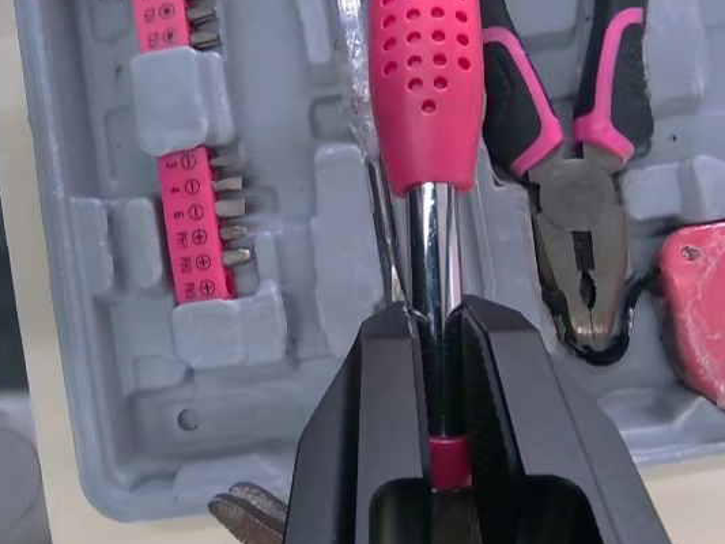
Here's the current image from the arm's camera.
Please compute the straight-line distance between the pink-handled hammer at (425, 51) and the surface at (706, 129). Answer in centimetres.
11.5 cm
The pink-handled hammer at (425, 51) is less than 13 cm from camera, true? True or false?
True
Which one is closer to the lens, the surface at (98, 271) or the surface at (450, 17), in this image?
The surface at (450, 17)
